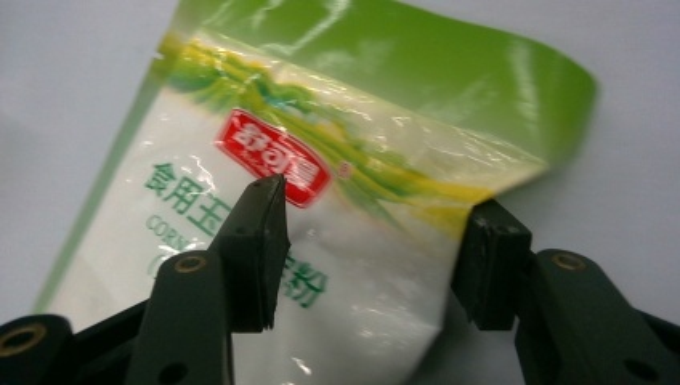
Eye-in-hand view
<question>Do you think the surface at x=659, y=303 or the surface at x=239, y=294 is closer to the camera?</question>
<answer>the surface at x=239, y=294</answer>
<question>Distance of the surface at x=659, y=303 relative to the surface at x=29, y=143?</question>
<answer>28.5 centimetres</answer>
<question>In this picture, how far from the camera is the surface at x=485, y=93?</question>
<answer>9.4 centimetres</answer>
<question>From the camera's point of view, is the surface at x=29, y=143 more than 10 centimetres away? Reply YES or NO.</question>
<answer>YES</answer>
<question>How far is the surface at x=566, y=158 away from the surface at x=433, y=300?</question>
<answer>6.2 centimetres</answer>
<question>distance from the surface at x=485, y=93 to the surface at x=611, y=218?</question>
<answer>5.5 centimetres</answer>
